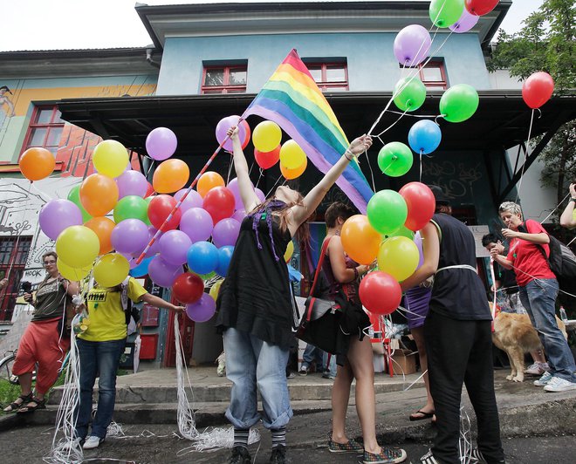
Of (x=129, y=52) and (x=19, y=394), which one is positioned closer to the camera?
(x=19, y=394)

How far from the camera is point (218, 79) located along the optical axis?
867 centimetres

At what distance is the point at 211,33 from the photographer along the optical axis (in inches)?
352

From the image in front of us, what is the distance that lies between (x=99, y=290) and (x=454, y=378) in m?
2.92

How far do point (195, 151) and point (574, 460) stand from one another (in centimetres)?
763

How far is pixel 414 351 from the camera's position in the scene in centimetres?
577

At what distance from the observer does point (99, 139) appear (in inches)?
343

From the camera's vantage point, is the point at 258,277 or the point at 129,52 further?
the point at 129,52

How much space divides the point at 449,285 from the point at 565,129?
25.3 feet

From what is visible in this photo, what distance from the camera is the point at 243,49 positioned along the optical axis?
8.76 metres

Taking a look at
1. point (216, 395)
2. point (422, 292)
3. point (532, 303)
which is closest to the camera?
point (422, 292)

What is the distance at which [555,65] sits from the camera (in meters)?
6.37

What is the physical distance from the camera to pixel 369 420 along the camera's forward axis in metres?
2.08

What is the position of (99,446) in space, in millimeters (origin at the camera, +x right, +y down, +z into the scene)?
(-1651, 1888, 3008)

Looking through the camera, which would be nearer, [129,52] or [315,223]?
[315,223]

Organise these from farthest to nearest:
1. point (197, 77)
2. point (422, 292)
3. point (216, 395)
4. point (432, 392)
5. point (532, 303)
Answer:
point (197, 77)
point (216, 395)
point (532, 303)
point (422, 292)
point (432, 392)

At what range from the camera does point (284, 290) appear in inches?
81.4

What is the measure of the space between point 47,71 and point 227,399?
10198mm

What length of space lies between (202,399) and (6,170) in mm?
8143

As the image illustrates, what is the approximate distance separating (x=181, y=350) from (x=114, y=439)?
114cm

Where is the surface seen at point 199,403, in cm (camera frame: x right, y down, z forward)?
(-111, 214, 428)

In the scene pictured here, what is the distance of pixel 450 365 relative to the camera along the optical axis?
1896 mm

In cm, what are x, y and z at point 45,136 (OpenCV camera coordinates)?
(-644, -254, 911)
